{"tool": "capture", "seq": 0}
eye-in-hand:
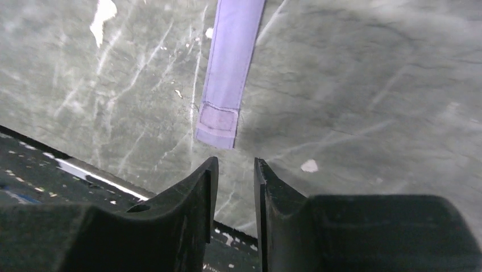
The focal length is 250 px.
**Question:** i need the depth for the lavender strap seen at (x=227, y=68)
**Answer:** around 6.2 inches

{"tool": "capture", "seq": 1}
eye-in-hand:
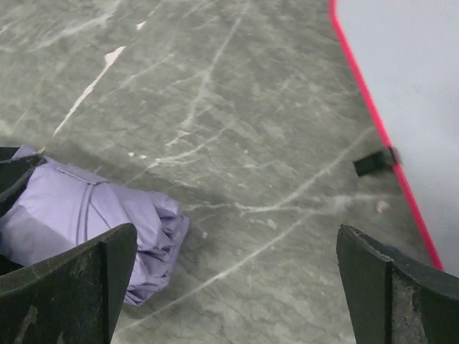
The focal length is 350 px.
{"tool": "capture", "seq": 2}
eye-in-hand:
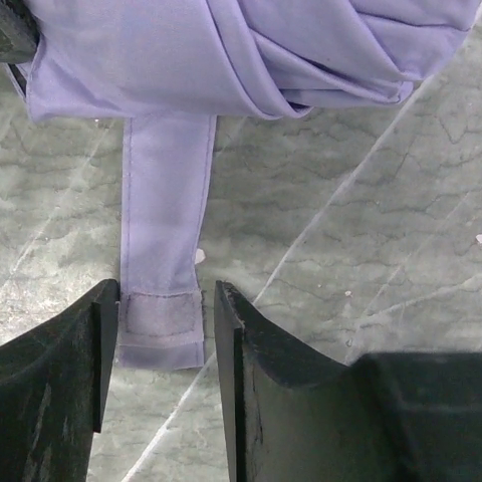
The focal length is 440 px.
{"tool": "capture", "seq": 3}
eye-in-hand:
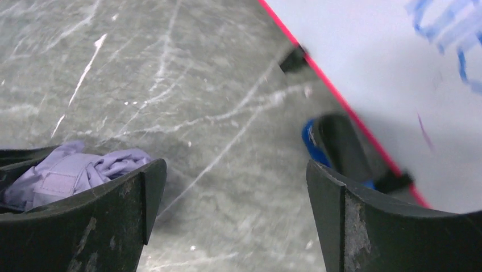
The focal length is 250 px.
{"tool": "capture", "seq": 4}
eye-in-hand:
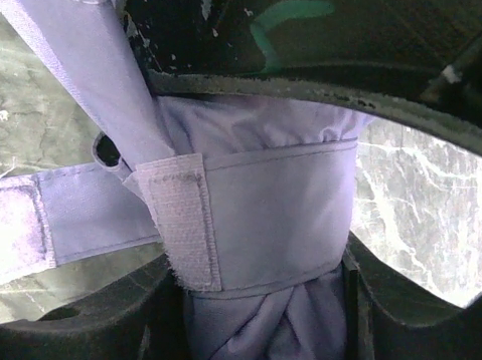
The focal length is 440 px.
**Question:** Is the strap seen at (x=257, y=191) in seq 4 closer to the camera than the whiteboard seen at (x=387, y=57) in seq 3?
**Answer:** yes

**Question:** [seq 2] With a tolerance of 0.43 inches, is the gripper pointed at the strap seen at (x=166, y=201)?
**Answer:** no

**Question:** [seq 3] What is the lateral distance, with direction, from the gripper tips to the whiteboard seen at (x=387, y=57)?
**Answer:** right by 4.8 inches

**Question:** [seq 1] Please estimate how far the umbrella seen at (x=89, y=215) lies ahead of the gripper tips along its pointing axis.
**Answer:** around 1.9 inches

